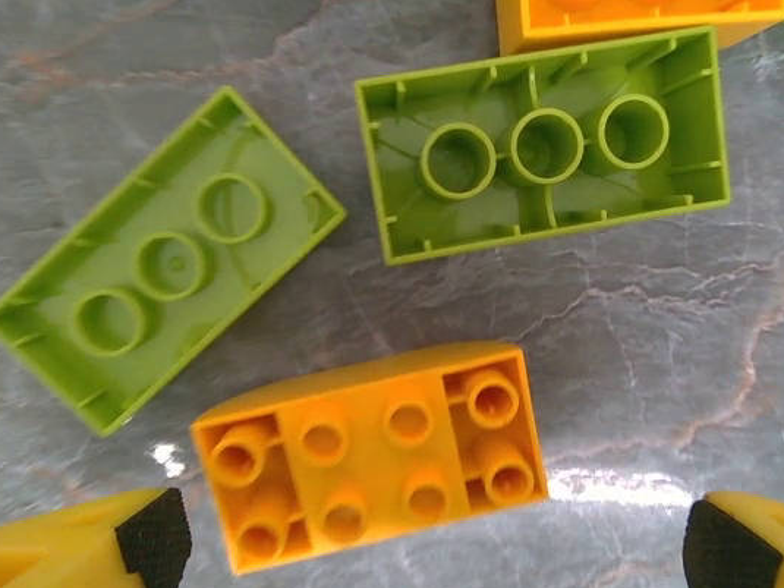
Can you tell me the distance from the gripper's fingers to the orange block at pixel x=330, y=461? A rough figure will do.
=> 1 in
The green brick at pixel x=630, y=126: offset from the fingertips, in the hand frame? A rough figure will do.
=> Right 1 in; up 2 in; forward 2 in
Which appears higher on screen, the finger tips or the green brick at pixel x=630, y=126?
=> The green brick at pixel x=630, y=126
